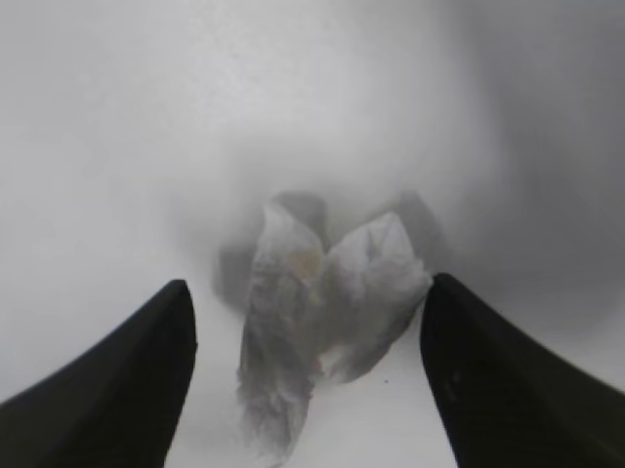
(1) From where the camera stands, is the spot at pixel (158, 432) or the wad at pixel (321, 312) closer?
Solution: the spot at pixel (158, 432)
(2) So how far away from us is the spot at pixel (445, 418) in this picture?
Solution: 10.7 cm
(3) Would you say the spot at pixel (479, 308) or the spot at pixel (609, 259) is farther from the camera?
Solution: the spot at pixel (609, 259)
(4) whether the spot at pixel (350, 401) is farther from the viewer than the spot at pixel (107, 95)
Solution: yes
